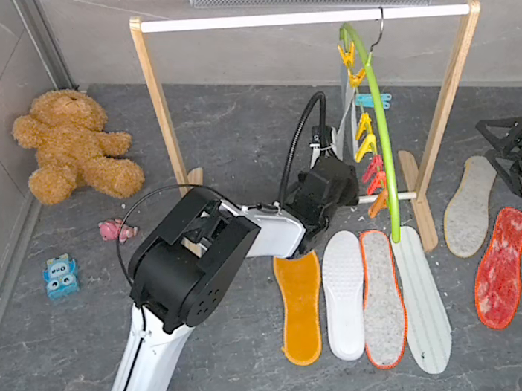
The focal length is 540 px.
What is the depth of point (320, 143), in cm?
89.5
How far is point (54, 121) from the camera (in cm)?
105.1
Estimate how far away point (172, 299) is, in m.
0.56
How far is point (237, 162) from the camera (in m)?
1.10
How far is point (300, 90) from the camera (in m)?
1.23
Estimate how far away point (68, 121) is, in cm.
106.6
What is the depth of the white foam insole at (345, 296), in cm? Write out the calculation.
Edges: (345, 231), (345, 360)
Real span: about 22.2 cm
Apparent span = 360 - 231 = 129 px
Depth = focal length * real span / apparent span = 540 * 22.2 / 129 = 92.9 cm
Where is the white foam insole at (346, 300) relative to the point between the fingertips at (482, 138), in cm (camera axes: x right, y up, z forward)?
-20.2, -27.3, 8.0
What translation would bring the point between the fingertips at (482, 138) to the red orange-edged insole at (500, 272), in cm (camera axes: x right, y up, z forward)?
7.0, -23.5, 11.8
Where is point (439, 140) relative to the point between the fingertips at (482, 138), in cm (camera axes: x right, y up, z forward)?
-5.2, -0.3, 5.1
